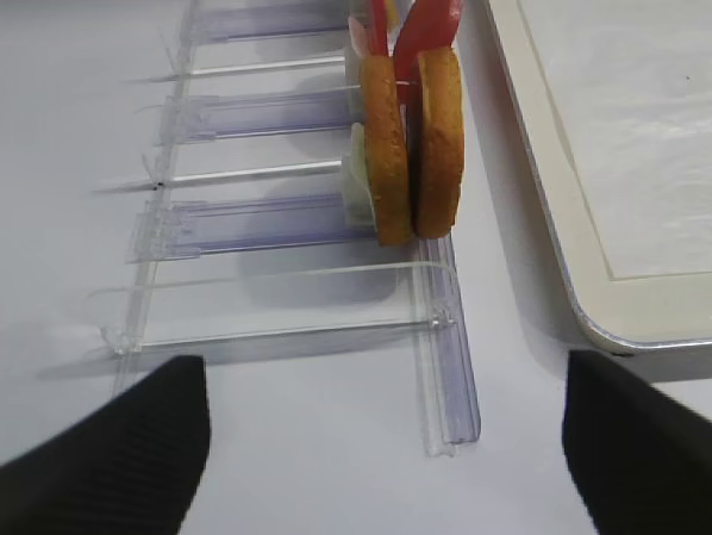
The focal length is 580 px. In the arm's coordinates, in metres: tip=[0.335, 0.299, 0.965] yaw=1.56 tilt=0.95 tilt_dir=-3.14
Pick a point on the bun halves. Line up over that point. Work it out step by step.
Bun halves: at (441, 143)
Where the gripper would land: (393, 526)
Gap right in the picture: about 0.025 m
Gap up in the picture: about 0.141 m
Picture right, in the arm's axes = (cos(yaw), sin(yaw)) = (cos(1.56), sin(1.56)) = (0.011, 1.000)
Picture up, in the arm's axes = (-sin(yaw), cos(yaw)) = (-1.000, 0.011)
Move = gap right * picture right + gap up * picture up = 0.025 * (0.011, 1.000) + 0.141 * (-1.000, 0.011) = (-0.141, 0.027) m
New position = tip + move = (0.335, 0.299) + (-0.141, 0.027) = (0.194, 0.326) m
Distance to move = sqrt((-0.141)^2 + 0.027^2) = 0.144 m
Already lined up (within 0.02 m)? 0.144 >= 0.02, so no
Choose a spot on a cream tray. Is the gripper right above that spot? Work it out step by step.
Cream tray: at (559, 228)
Where the gripper would land: (393, 526)
Gap right in the picture: about 0.098 m
Gap up in the picture: about 0.152 m
Picture right, in the arm's axes = (cos(yaw), sin(yaw)) = (cos(1.56), sin(1.56)) = (0.011, 1.000)
Picture up, in the arm's axes = (-sin(yaw), cos(yaw)) = (-1.000, 0.011)
Move = gap right * picture right + gap up * picture up = 0.098 * (0.011, 1.000) + 0.152 * (-1.000, 0.011) = (-0.151, 0.100) m
New position = tip + move = (0.335, 0.299) + (-0.151, 0.100) = (0.184, 0.399) m
Distance to move = sqrt((-0.151)^2 + 0.100^2) = 0.181 m
Lined up (within 0.02 m)? 0.181 >= 0.02, so no
